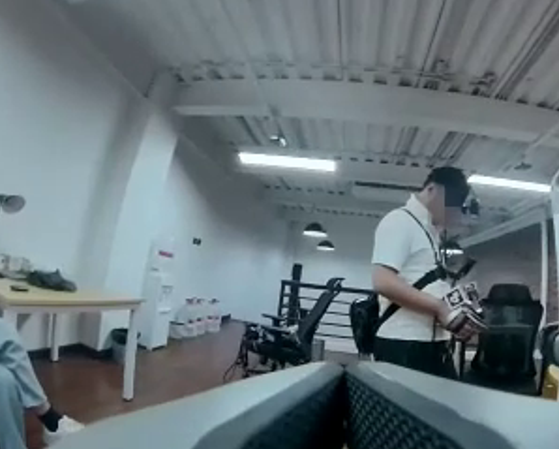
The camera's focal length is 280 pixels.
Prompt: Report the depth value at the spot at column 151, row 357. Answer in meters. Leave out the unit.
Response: 3.12

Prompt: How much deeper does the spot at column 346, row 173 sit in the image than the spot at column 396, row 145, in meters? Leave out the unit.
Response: 0.84

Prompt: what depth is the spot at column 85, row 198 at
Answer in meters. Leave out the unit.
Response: 2.70

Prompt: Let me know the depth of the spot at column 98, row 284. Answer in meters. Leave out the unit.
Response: 2.76

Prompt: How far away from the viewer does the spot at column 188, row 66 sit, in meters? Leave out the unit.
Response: 3.06

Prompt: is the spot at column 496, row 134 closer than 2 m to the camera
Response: nope

